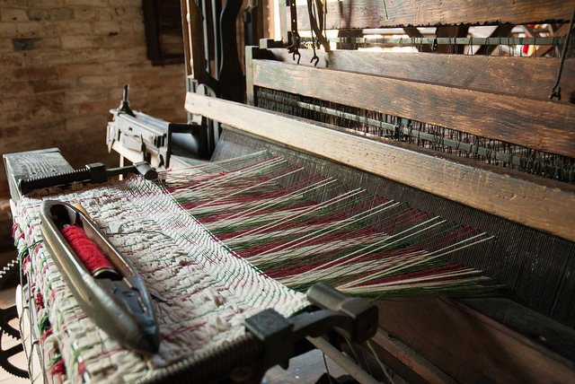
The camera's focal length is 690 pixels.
would the metal bracket near (313,324) be more than 5cm across
(Y/N) Y
what's the real distance the spool of thread near (89,253) to the metal bracket near (313,324) 40cm
Determine whether the spool of thread near (89,253) is narrower than 8.4cm. (Y/N) Y
Find the distance between the metal bracket near (313,324) and the camera. Around 99cm.
